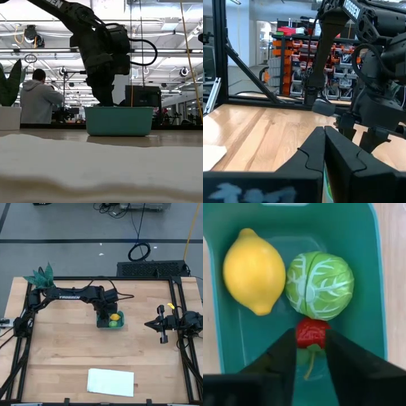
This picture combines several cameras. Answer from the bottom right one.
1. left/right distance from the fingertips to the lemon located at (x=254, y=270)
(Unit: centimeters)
3 to the left
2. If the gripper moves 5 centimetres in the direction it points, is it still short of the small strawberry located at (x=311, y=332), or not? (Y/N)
N
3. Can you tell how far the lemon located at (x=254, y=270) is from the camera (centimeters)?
11
